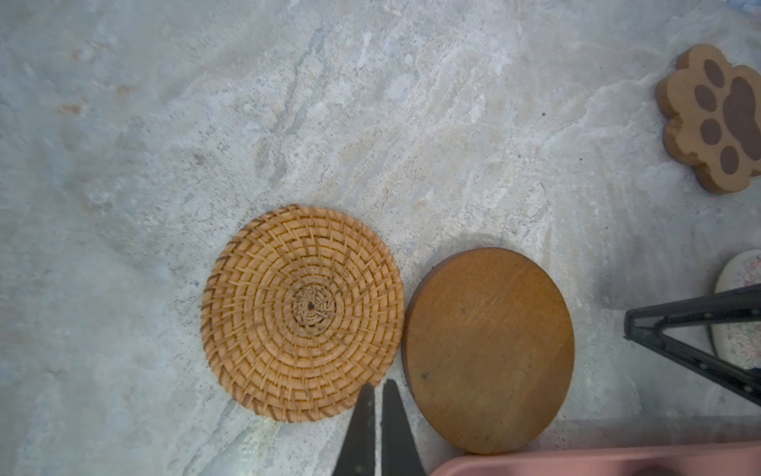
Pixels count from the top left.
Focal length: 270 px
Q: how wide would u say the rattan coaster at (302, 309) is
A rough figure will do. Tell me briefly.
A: Something like 11 cm.
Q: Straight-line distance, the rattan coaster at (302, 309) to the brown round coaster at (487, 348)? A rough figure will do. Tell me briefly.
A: 11 cm or so.
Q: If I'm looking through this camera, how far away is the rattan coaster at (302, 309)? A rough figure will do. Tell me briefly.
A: It's roughly 14 cm from the lens.
